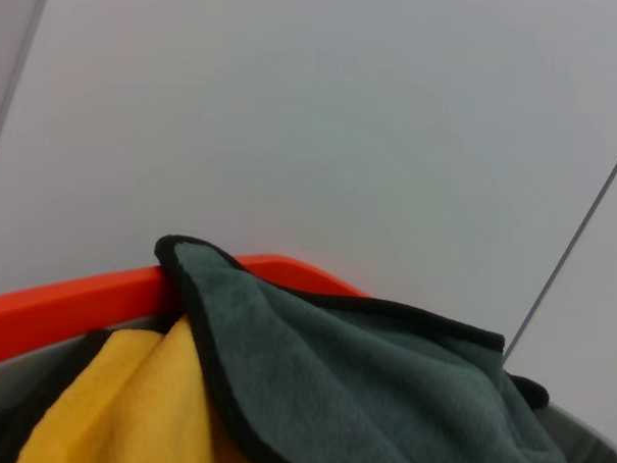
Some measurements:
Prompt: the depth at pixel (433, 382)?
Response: 28.1 centimetres

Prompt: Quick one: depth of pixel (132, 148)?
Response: 39.3 centimetres

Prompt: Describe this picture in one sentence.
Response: A dark green cloth with black edging and a yellow cloth hang over the red rim of a container, in front of a plain pale surface.

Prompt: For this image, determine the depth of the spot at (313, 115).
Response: 40.5 centimetres

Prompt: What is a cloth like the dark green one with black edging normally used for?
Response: Wiping or drying surfaces

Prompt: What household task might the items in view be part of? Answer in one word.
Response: Cleaning

